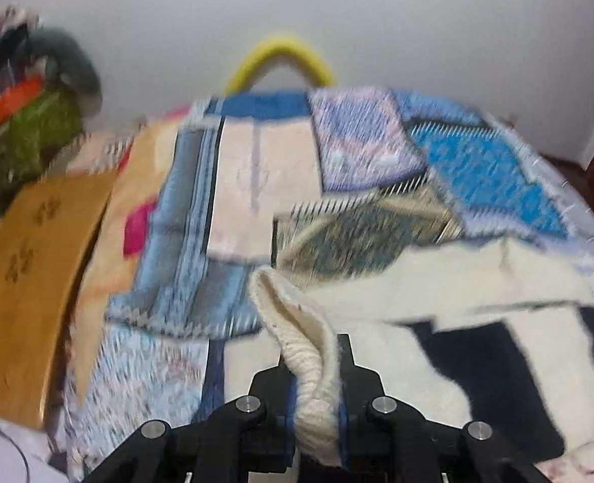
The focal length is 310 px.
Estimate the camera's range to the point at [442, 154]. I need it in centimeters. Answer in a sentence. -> The point at [442, 154] appears at a camera distance of 50.1 centimeters.
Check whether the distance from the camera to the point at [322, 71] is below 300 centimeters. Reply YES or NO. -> YES
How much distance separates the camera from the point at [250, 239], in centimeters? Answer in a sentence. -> The point at [250, 239] lies at roughly 42.9 centimeters from the camera.
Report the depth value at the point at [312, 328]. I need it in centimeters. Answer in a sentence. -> The depth of the point at [312, 328] is 11.7 centimeters.
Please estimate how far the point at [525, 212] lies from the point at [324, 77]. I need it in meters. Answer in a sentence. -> As the crow flies, the point at [525, 212] to the point at [324, 77] is 1.101 meters.
